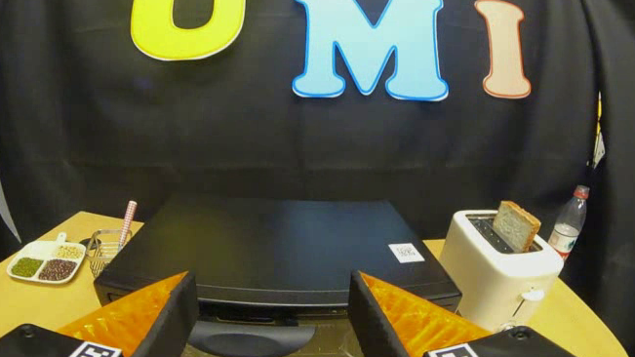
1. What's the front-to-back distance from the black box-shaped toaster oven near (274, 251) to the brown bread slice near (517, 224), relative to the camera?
approx. 9.3 cm
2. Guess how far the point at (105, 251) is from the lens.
approx. 42.2 cm
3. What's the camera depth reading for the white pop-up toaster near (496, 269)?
approx. 32.9 cm
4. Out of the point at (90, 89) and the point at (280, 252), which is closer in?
the point at (280, 252)
